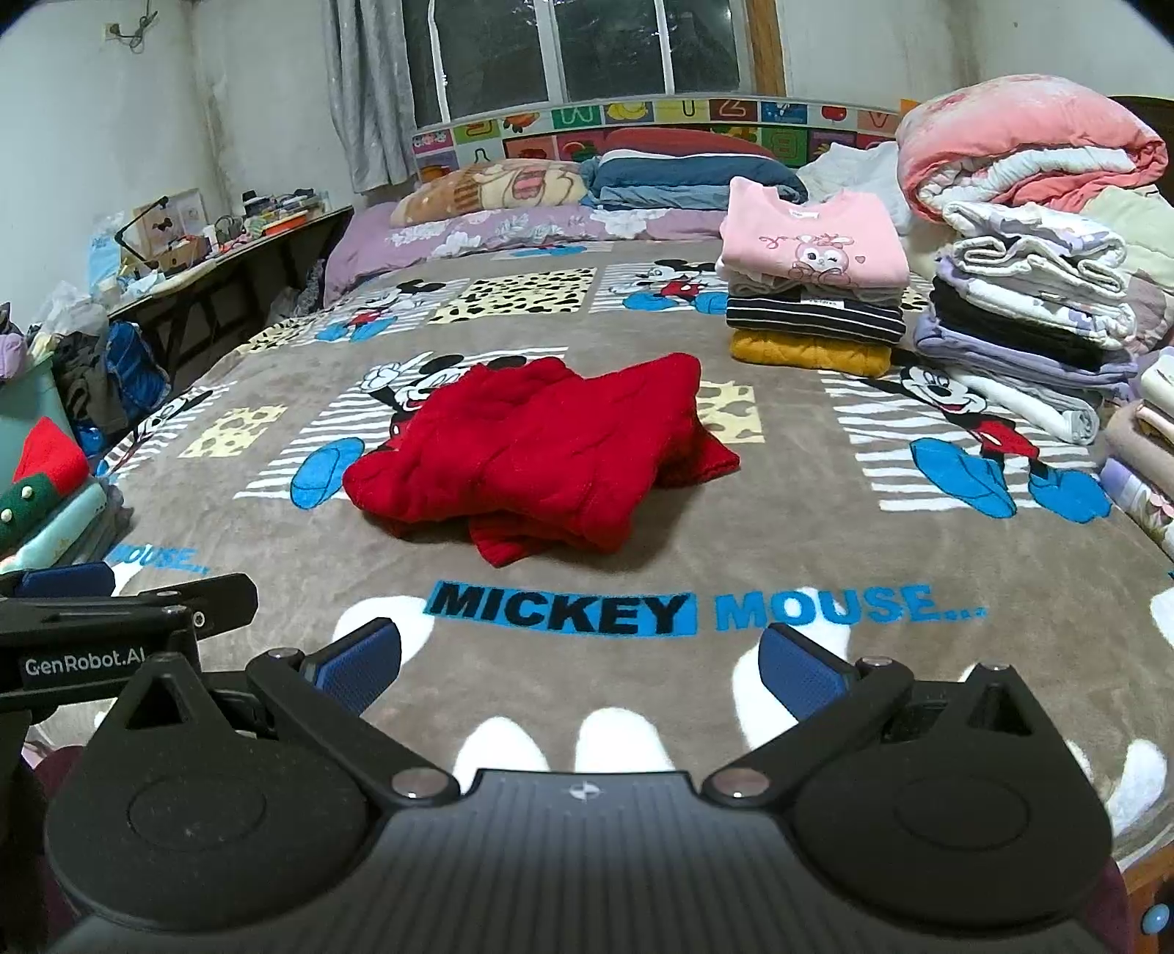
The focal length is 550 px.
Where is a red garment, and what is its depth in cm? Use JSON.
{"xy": [536, 452], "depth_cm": 33.6}
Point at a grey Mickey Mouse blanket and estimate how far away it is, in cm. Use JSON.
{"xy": [902, 518], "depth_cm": 36.2}
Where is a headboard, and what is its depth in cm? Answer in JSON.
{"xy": [797, 130], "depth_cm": 140.6}
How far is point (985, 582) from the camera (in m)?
0.30
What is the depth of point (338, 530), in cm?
42.6
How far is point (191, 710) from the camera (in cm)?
6.1
